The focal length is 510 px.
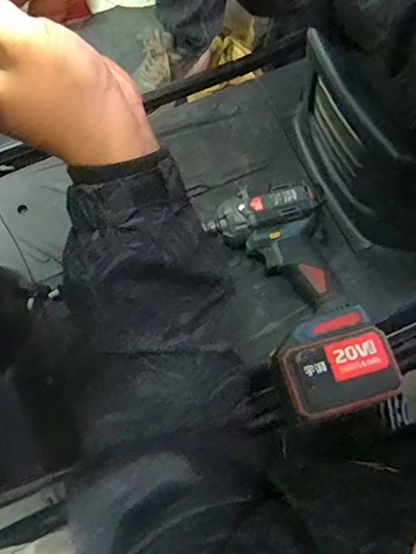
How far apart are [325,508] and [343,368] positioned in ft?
0.830

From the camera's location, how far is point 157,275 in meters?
0.313

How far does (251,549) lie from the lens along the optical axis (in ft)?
0.746

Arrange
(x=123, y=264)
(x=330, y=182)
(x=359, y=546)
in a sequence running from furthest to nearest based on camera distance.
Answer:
(x=330, y=182) → (x=123, y=264) → (x=359, y=546)

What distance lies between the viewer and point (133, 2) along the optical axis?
1265mm

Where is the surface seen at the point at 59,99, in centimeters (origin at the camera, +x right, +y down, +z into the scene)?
(-8.0, -9.5, 27.4)

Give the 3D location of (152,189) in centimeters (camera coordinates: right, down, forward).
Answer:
(-3.4, -5.3, 31.1)

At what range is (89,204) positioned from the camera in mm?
301

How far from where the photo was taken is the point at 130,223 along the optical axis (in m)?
0.304

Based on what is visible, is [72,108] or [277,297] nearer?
[72,108]

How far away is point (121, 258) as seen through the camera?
30.5 centimetres

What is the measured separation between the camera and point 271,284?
610mm

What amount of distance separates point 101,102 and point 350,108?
0.979 ft

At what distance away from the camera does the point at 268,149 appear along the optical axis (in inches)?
26.45

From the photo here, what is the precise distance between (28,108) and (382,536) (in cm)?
27.2

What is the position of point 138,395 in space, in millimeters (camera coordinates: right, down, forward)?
(-45, 77, 325)

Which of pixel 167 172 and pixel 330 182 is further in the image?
pixel 330 182

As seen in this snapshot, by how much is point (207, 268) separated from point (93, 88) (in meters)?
0.129

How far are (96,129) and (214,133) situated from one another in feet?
1.366

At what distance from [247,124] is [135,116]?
1.305 ft

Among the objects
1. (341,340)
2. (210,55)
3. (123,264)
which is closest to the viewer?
(123,264)

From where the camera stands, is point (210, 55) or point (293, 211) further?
point (210, 55)

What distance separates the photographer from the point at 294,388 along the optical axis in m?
0.495
